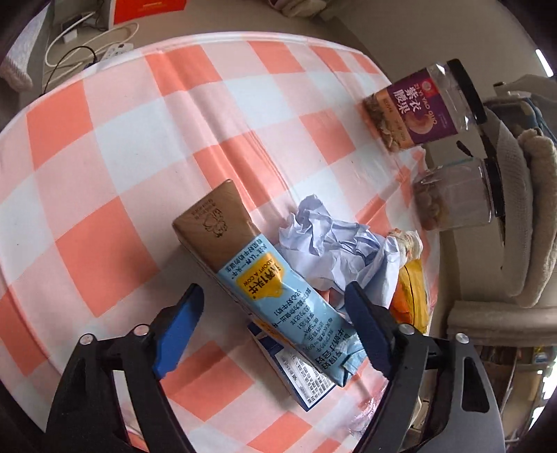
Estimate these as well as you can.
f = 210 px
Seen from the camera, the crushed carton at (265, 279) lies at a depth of 8.3 cm.
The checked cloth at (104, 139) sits 10.1 cm from the camera.
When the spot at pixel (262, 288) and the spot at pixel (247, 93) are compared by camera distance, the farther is the spot at pixel (247, 93).
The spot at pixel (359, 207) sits 20.9 cm from the camera.
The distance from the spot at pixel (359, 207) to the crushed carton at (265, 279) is 16.1 cm.
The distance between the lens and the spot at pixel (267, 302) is 8.3 cm.
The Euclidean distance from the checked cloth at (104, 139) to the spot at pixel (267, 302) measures 14.4 cm.
